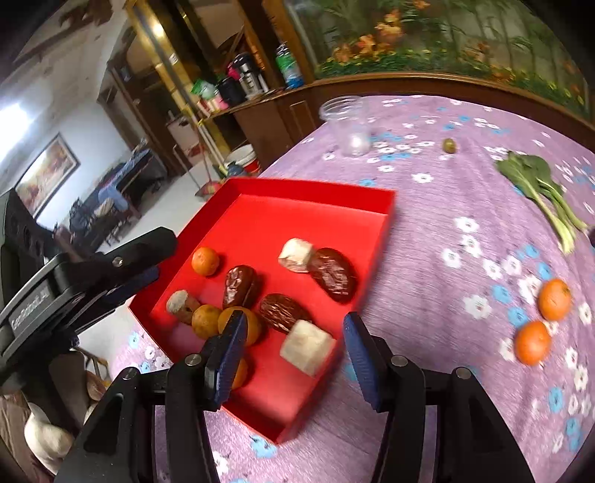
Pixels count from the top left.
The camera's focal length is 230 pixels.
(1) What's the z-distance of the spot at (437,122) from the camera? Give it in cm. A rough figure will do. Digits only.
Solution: 33
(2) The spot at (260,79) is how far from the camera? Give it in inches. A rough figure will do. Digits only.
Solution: 51
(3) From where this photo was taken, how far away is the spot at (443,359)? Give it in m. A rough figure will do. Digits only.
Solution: 0.13
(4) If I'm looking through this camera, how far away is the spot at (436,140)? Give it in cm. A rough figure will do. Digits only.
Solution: 29
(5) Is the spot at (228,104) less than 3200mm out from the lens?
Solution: Yes.
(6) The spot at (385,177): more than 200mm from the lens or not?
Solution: Yes.
